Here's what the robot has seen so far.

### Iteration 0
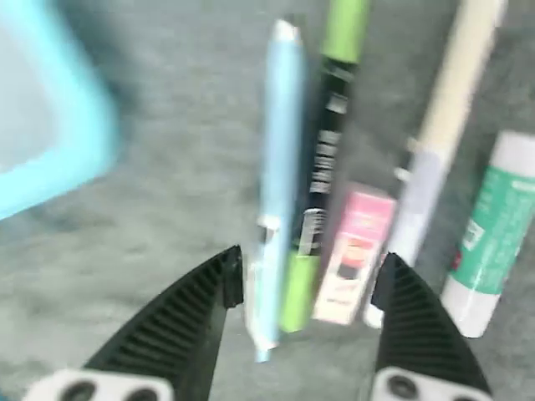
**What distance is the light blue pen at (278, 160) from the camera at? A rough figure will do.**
The camera is separated from the light blue pen at (278, 160) by 14 cm.


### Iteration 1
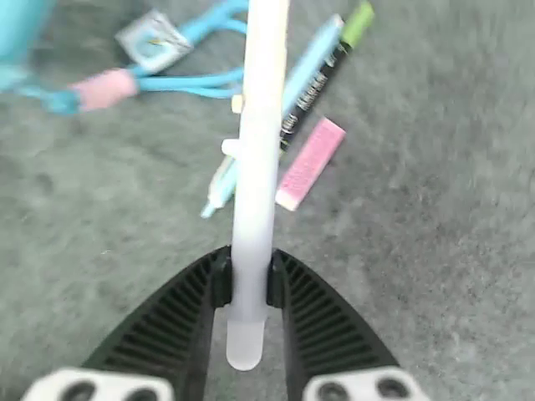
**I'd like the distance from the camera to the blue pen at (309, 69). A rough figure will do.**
The camera's distance to the blue pen at (309, 69) comes out to 23 cm.

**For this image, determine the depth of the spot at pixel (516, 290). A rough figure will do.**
Measured from the camera, the spot at pixel (516, 290) is 27 cm away.

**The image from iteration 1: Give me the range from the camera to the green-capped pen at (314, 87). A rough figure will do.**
Relative to the camera, the green-capped pen at (314, 87) sits at a depth of 23 cm.

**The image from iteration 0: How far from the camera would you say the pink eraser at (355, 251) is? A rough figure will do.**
The distance from the camera to the pink eraser at (355, 251) is 15 cm.

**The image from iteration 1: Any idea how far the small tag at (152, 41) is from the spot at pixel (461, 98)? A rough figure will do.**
The estimated distance from the spot at pixel (461, 98) to the small tag at (152, 41) is 19 cm.

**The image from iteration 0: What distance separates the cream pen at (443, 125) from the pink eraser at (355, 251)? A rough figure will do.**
The segment joining the cream pen at (443, 125) and the pink eraser at (355, 251) has a length of 6 cm.

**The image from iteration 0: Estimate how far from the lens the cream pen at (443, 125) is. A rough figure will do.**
The estimated depth of the cream pen at (443, 125) from the camera is 13 cm.

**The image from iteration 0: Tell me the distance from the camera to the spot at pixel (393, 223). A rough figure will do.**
From where the picture was taken, the spot at pixel (393, 223) is about 16 cm away.

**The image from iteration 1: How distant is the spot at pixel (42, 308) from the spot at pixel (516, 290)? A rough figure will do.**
The segment joining the spot at pixel (516, 290) and the spot at pixel (42, 308) has a length of 32 cm.

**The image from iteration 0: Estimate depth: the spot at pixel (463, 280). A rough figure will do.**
The spot at pixel (463, 280) sits 15 cm from the camera.

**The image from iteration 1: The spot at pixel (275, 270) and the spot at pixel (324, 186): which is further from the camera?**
Of the spot at pixel (275, 270) and the spot at pixel (324, 186), the one farther from the camera is the spot at pixel (324, 186).

